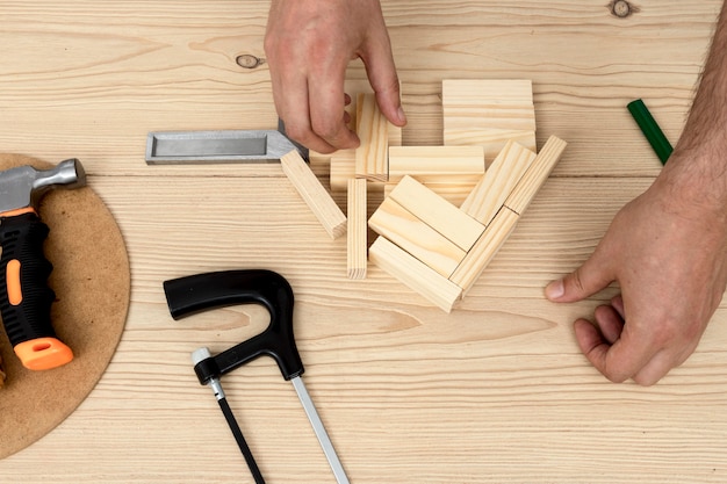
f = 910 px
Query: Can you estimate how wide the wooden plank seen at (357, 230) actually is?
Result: 1.5 centimetres
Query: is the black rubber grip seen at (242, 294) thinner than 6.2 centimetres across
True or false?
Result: false
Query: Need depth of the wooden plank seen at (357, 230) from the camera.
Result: 69.0 centimetres
